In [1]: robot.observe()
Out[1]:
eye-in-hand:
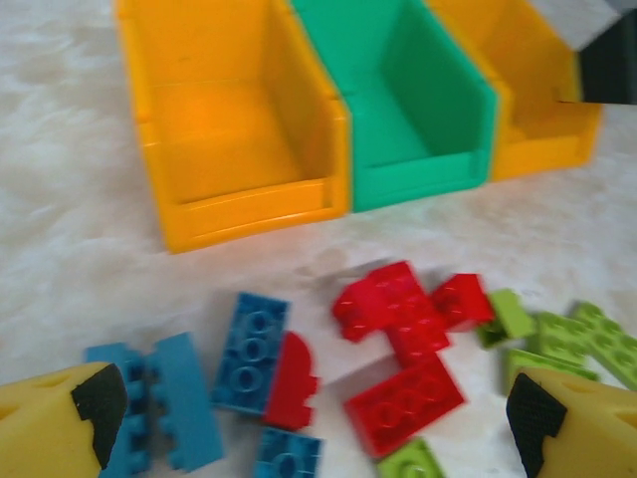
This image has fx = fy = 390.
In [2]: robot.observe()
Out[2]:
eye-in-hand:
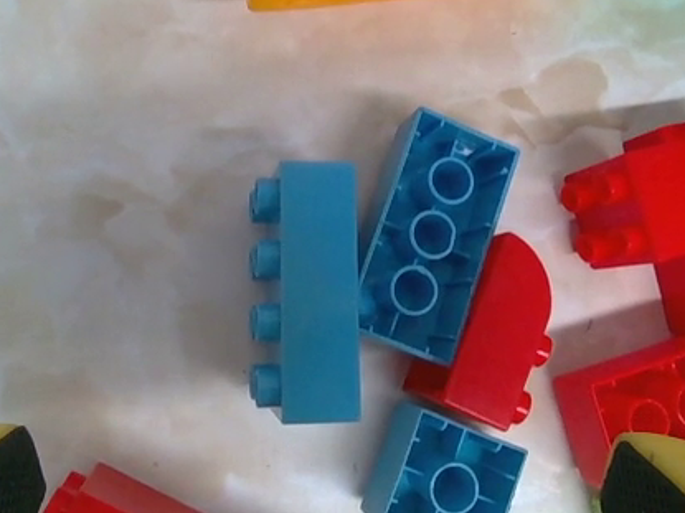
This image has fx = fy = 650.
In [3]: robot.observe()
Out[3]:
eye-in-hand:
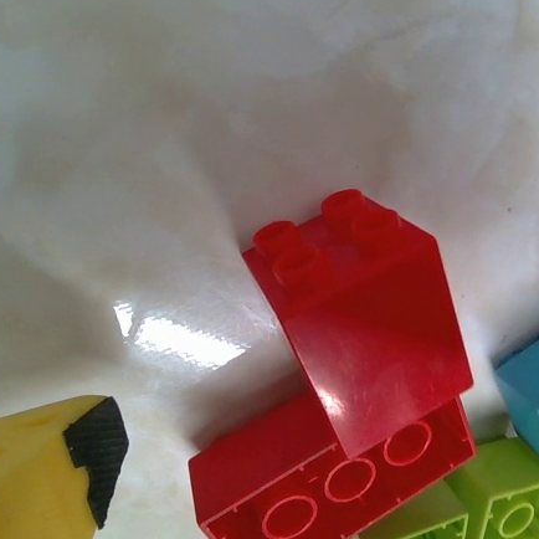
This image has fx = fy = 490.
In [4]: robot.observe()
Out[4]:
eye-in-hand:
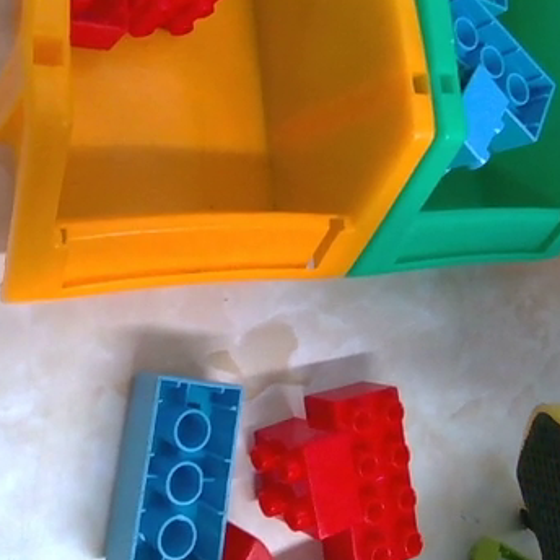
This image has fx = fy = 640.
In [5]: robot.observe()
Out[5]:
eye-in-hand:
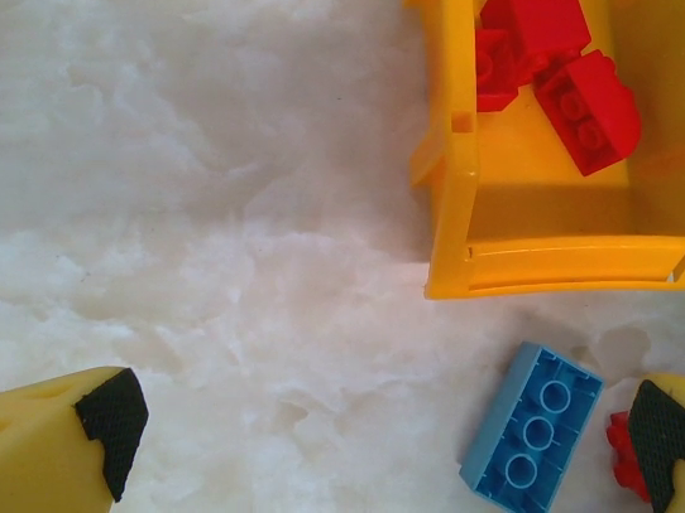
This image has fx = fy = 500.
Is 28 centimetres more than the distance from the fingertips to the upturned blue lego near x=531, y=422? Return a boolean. True
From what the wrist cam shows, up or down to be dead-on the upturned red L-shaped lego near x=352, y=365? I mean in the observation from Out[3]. Up
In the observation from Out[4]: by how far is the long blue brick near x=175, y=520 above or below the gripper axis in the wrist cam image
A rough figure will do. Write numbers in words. Down by eleven centimetres
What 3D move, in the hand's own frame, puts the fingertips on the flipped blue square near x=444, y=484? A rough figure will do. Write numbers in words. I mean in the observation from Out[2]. Right by three centimetres; down by six centimetres; forward by five centimetres
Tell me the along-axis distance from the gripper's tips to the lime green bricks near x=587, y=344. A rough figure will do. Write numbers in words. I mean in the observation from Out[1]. Fifteen centimetres
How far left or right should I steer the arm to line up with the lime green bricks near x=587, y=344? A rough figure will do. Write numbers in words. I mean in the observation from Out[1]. Right by twenty centimetres
